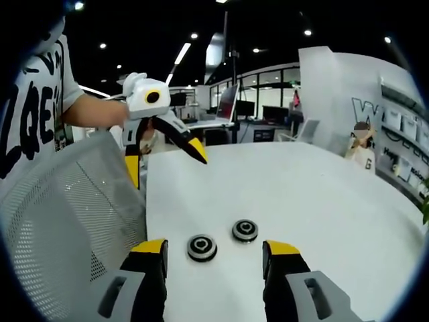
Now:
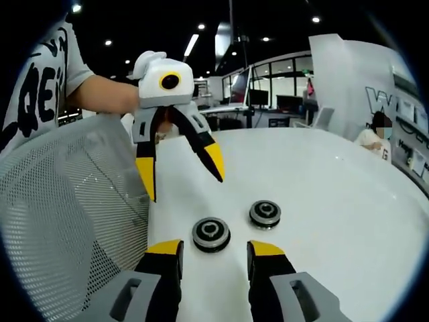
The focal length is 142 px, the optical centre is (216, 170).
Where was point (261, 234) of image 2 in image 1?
[242, 247]
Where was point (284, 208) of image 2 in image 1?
[262, 225]
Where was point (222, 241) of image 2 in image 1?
[210, 254]
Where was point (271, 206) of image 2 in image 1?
[250, 224]
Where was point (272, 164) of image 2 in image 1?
[254, 182]
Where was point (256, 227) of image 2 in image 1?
[238, 241]
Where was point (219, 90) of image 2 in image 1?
[206, 99]
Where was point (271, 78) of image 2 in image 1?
[258, 89]
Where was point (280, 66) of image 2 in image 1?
[268, 76]
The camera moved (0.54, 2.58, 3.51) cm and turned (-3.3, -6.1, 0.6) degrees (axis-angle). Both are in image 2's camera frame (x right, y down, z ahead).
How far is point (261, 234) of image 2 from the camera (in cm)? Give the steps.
Same point in image 1: (242, 247)
Lens distortion: too large to triangulate
Depth by eye ≈ 16.0 cm
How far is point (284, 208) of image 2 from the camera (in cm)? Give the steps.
Same point in image 1: (262, 225)
Lens distortion: too large to triangulate
Depth by eye ≈ 19.5 cm
